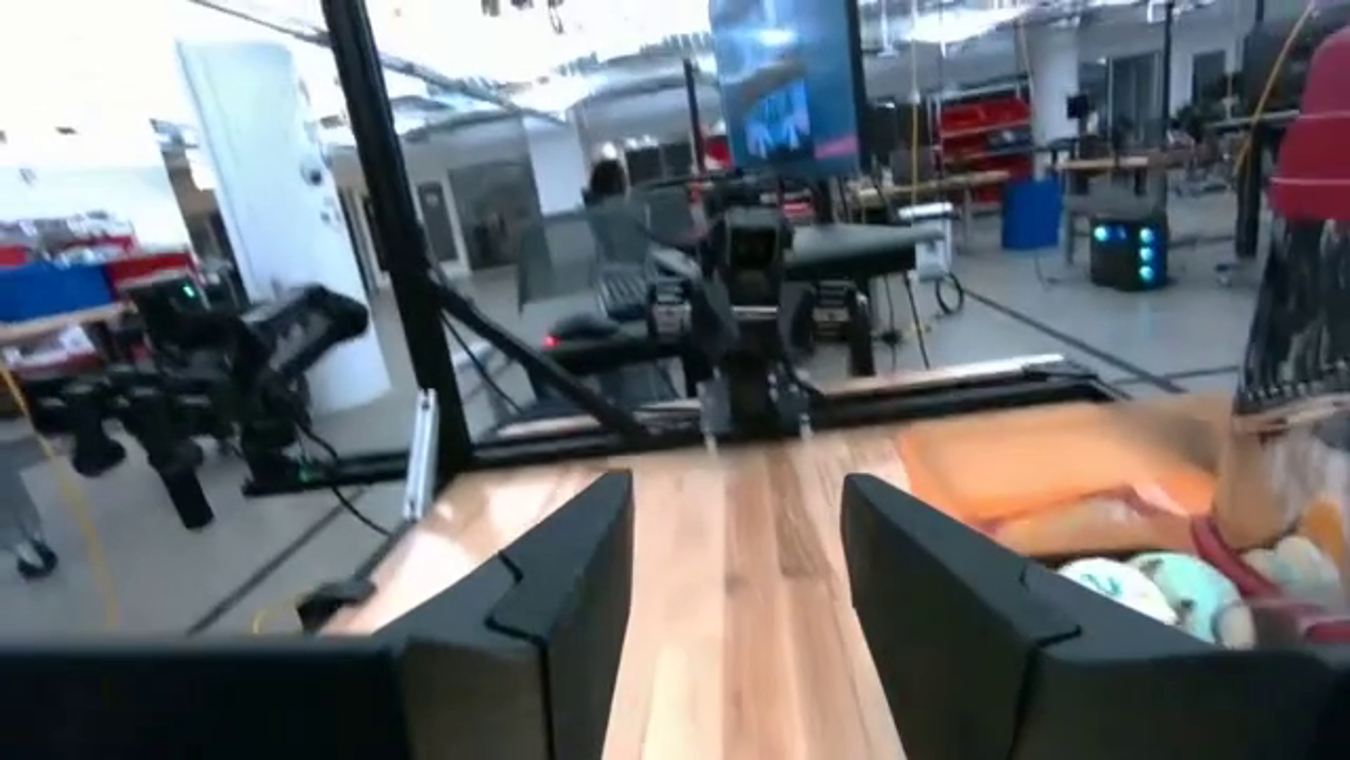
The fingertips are 0.254 meters off the table.
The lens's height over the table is 0.306 meters.
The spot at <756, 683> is 0.000 meters above the table.
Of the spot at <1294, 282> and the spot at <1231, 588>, the spot at <1294, 282> is higher.
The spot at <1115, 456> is 0.018 meters above the table.
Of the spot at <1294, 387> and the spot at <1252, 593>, the spot at <1294, 387> is higher.
